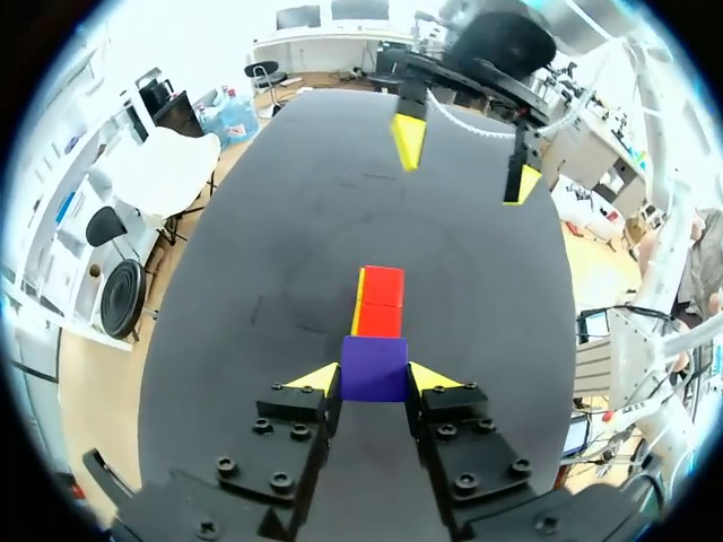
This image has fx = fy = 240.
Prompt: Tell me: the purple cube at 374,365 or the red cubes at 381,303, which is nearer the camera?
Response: purple cube

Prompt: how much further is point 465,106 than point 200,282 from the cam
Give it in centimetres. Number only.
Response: 168.7

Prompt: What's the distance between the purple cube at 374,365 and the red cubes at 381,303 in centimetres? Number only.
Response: 7.5

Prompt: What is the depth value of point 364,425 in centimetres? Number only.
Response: 23.7

